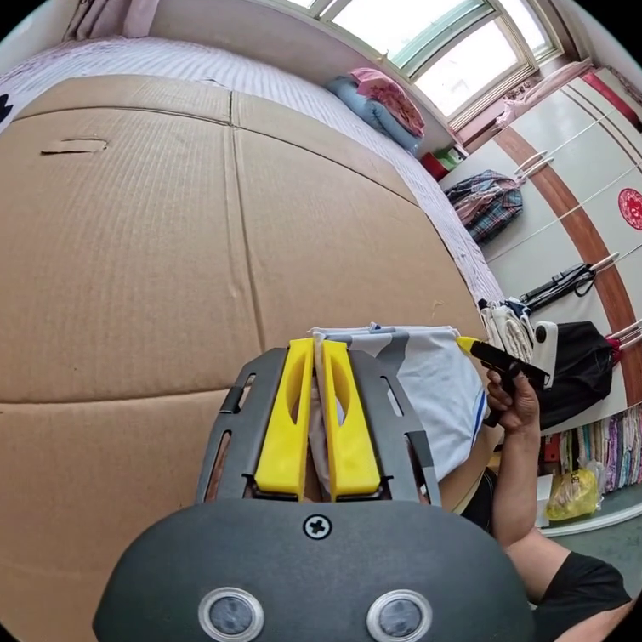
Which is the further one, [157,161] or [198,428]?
[157,161]

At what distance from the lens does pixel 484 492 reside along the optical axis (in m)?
0.412

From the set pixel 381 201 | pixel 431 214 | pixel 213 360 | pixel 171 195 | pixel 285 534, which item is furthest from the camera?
pixel 431 214

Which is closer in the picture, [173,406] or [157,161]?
[173,406]

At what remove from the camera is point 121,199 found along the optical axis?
0.221m

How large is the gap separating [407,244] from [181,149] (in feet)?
1.890

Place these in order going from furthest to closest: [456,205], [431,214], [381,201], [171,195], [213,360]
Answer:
[456,205] → [431,214] → [381,201] → [171,195] → [213,360]

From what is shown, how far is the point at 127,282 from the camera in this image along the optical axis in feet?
0.640

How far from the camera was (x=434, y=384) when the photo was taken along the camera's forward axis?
14.79 inches

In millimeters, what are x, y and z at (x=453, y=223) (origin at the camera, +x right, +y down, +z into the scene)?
(839, -630, 1328)

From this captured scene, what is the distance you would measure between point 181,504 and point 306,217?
1.454ft

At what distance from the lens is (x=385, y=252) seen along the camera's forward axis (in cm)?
51.9

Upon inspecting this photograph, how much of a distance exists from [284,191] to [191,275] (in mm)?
266

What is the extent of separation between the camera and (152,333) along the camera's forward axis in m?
0.193

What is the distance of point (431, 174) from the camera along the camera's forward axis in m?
2.465

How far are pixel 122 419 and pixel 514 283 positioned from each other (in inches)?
106.43

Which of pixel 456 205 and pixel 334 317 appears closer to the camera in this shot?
pixel 334 317

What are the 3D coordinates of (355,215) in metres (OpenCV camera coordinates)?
(0.079, -0.242, 0.521)

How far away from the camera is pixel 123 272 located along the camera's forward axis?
0.196m

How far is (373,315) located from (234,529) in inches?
14.69

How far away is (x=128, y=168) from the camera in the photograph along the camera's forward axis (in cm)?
24.3

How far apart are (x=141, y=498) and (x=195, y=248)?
0.268m

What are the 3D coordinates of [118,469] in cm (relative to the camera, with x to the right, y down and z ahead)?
(-16.5, 11.7, 12.5)
